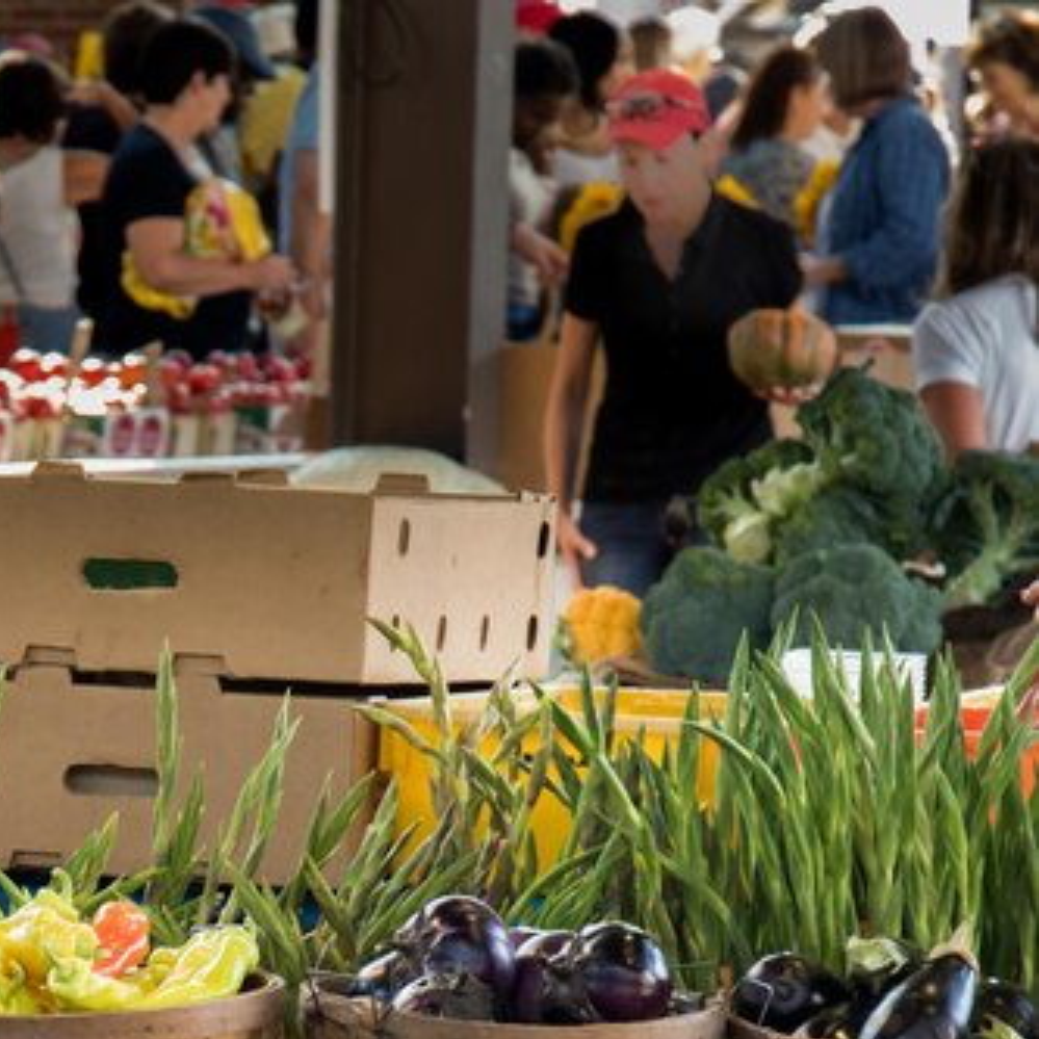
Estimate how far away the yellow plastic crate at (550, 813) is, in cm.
528.5
